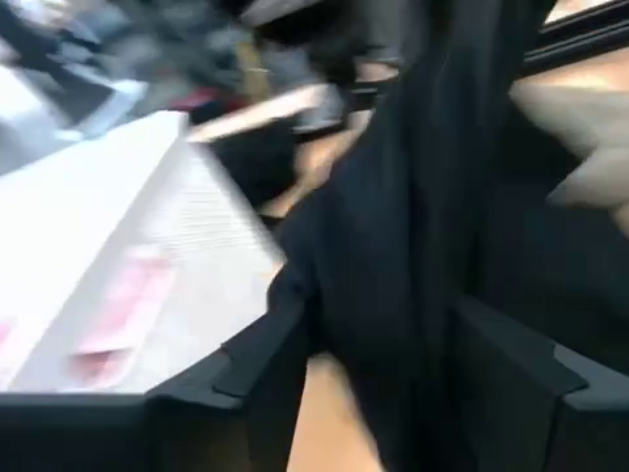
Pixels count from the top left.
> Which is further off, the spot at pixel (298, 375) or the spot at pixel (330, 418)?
spot at pixel (330, 418)
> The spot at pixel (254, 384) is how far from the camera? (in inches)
2.5
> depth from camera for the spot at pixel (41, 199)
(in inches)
16.2
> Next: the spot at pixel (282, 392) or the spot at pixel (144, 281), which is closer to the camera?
spot at pixel (282, 392)
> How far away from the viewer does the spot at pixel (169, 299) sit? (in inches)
10.8
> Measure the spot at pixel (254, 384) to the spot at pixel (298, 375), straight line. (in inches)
1.1
